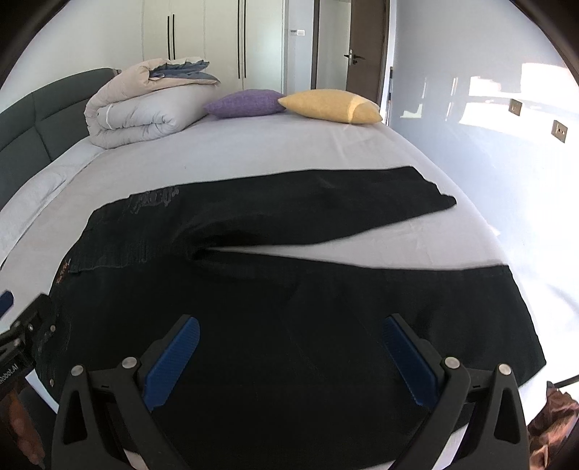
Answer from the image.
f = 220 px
Estimate depth: the point at column 236, row 340. Spell it out.
Answer:
two hundred two millimetres
Please identify which of the point at column 319, row 199 and the point at column 186, row 158 is nearest the camera.
Answer:
the point at column 319, row 199
Checking: how far is the point at column 236, row 340 from the point at column 186, row 158? Spell it out.
Answer:
five hundred forty-six millimetres
Depth of the point at column 326, row 382 from the viewer? Spell it out.
Answer:
one hundred seventy-two millimetres
